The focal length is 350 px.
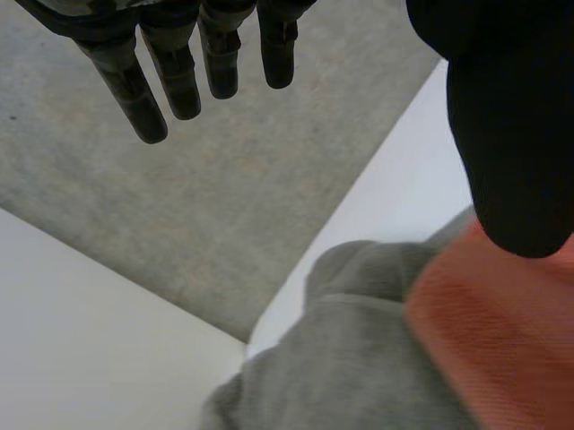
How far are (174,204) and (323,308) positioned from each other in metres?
0.323

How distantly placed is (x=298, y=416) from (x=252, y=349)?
0.313 m

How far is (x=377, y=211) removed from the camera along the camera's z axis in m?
0.425

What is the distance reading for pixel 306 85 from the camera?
0.535m

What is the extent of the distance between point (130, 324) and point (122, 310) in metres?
0.028

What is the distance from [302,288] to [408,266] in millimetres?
264

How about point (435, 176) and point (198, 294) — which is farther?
point (198, 294)

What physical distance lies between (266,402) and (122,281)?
0.326 m

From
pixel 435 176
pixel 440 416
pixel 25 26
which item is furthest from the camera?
pixel 25 26

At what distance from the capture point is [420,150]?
0.419m

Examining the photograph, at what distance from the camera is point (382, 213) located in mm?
408

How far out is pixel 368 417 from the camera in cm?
19.7

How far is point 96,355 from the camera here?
0.370 meters

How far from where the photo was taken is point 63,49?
48.6 centimetres

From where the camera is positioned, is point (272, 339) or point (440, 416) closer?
point (440, 416)

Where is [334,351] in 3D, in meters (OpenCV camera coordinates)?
(0.036, 0.103, 0.270)

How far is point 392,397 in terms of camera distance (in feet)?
0.646

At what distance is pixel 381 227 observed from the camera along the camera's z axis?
0.388 m

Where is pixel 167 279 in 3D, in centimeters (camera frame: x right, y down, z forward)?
(-19.5, 9.9, 56.9)

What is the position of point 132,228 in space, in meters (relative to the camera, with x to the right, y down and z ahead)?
(-0.242, 0.017, 0.547)

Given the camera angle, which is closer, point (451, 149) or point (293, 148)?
point (451, 149)

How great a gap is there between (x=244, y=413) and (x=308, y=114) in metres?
0.413

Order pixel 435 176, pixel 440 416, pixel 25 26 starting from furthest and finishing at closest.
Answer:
pixel 25 26 → pixel 435 176 → pixel 440 416
